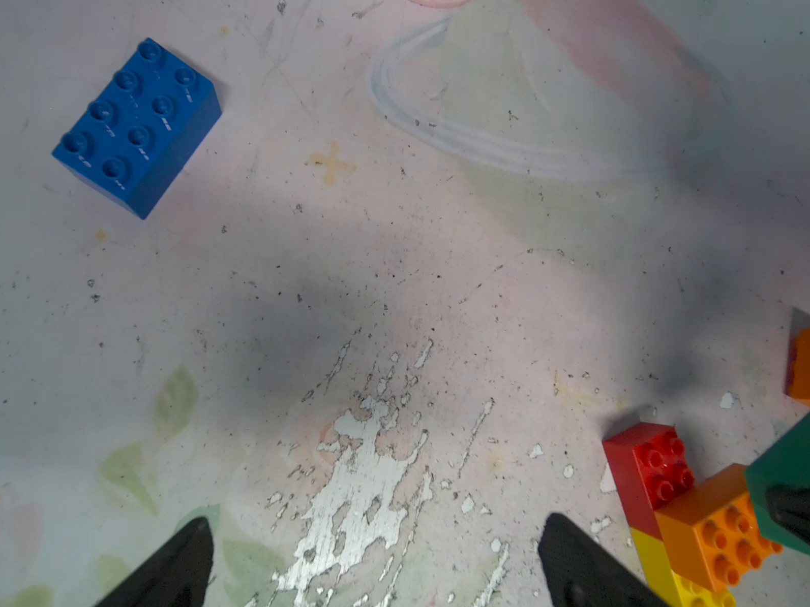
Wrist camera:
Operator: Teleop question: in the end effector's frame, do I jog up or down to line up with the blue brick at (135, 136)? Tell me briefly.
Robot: The gripper should go up.
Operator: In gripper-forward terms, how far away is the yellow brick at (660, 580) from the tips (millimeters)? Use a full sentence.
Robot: The approach depth from the fingertips to the yellow brick at (660, 580) is about 43 mm.
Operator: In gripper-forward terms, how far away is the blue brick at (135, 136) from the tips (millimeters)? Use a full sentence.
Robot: The approach depth from the fingertips to the blue brick at (135, 136) is about 102 mm.
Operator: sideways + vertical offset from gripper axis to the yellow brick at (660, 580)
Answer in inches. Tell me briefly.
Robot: You'd move 6 in right and 4 in down.
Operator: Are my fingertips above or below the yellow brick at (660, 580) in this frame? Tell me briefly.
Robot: The fingertips appear above the yellow brick at (660, 580) in the frame.
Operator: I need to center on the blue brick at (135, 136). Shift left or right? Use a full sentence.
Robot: To grasp the blue brick at (135, 136), the jaws have to slide left.
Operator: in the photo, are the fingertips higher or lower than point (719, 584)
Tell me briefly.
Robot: In the photo, the fingertips appear higher than point (719, 584).
